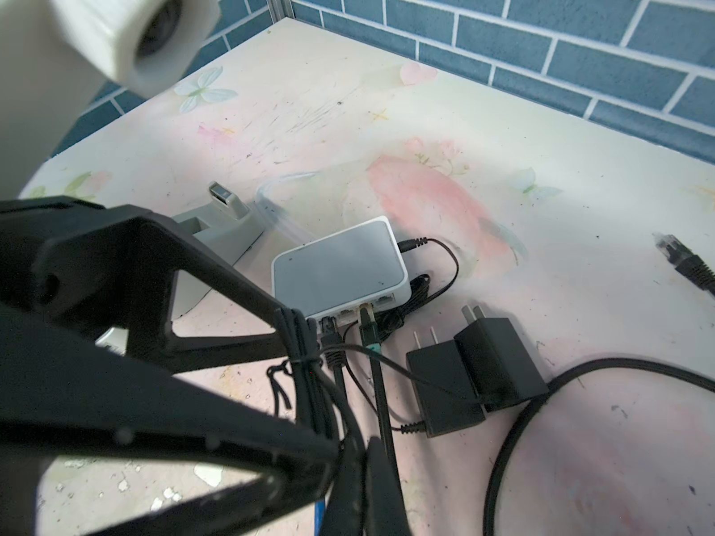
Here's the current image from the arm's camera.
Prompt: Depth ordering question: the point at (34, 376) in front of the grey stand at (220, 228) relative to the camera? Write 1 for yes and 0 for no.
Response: 1

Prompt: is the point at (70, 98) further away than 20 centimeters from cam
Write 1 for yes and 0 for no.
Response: 0

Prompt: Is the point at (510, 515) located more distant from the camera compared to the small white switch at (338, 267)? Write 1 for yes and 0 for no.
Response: 0

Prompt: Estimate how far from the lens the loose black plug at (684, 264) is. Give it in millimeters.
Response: ~224 millimeters

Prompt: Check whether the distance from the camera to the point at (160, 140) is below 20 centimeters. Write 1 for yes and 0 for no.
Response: 0

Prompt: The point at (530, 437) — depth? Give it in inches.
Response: ~7.4 inches

